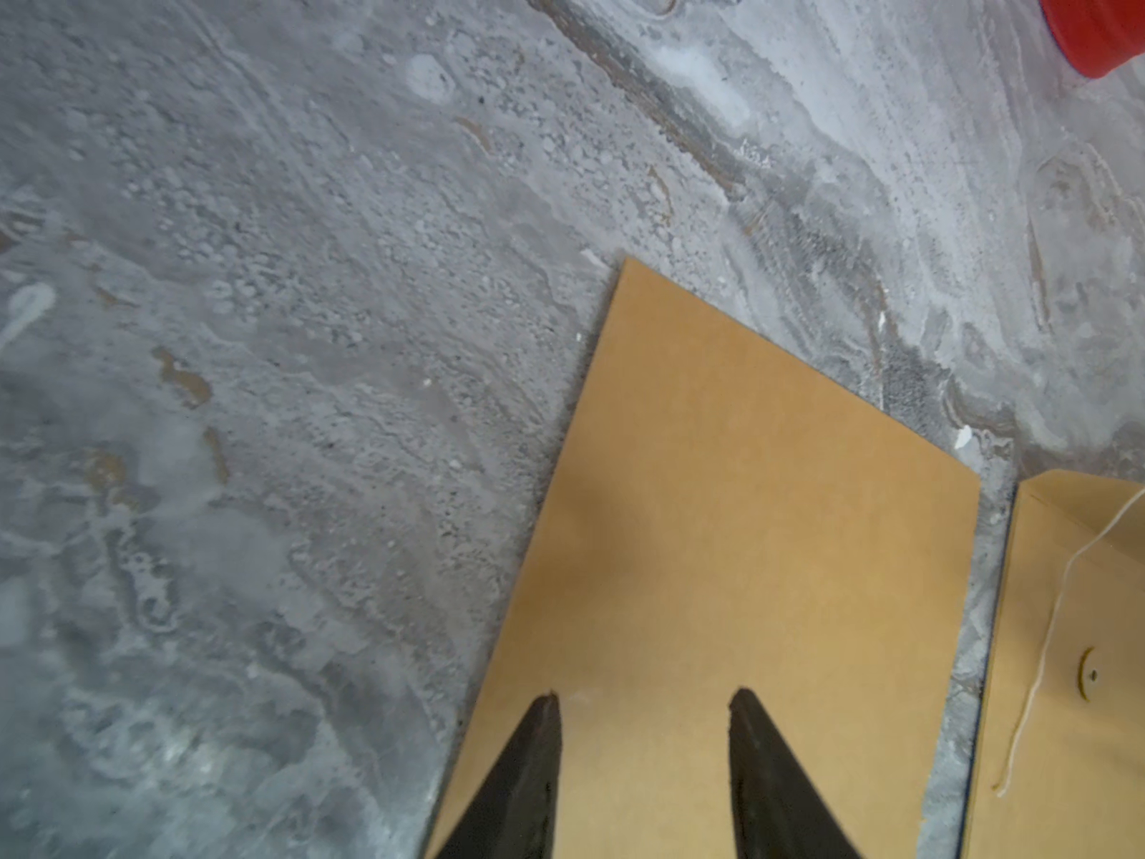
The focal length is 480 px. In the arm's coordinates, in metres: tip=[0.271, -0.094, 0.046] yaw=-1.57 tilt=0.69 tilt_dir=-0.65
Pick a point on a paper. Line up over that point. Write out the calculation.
Paper: at (753, 532)
Where the gripper would land: (589, 657)
Gap right in the picture ≈ 0.053 m
Gap up in the picture ≈ 0.027 m
Picture right, in the arm's axes = (cos(yaw), sin(yaw)) = (cos(-1.57), sin(-1.57)) = (0.001, -1.000)
Picture up, in the arm's axes = (-sin(yaw), cos(yaw)) = (1.000, 0.001)
Move = gap right × picture right + gap up × picture up = 0.053 × (0.001, -1.000) + 0.027 × (1.000, 0.001) = (0.027, -0.053) m
New position = tip + move = (0.271, -0.094) + (0.027, -0.053) = (0.298, -0.147) m
Distance to move = √(0.027² + (-0.053)²) = 0.059 m
Already lined up (within 0.02 m)? 0.059 ≥ 0.02, so no
